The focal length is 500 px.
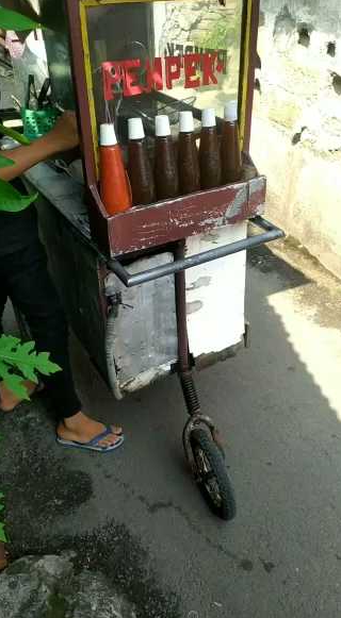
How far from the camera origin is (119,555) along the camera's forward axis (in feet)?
6.89

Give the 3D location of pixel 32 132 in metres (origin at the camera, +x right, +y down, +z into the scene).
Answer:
(-0.67, -0.86, 2.40)

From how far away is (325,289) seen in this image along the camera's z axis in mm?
3614

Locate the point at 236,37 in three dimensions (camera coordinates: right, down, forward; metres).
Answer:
(0.25, -1.02, 1.86)

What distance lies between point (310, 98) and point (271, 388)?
2.07 m

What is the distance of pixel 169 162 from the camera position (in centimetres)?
180

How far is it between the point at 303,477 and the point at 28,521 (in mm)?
1288

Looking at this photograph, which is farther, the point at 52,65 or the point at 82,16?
the point at 52,65

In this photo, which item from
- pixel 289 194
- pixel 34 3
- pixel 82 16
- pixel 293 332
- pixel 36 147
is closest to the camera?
pixel 82 16

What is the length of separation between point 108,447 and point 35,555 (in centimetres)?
61

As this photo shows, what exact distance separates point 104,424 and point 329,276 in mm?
2056

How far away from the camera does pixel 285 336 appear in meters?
3.23

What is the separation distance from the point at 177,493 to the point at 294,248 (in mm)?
2409

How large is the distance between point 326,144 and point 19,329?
94.9 inches

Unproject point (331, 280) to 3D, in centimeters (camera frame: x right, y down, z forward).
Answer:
(119, -21, 368)

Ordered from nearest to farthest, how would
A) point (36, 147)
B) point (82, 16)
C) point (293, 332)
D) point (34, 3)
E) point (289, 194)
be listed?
point (82, 16)
point (36, 147)
point (34, 3)
point (293, 332)
point (289, 194)

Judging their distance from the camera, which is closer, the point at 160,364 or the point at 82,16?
the point at 82,16

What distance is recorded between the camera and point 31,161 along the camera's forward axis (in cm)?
176

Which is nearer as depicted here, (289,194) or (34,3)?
(34,3)

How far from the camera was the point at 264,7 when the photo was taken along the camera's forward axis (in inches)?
143

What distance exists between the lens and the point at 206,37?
1.91 metres

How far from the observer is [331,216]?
3525 millimetres

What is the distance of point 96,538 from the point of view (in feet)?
7.11
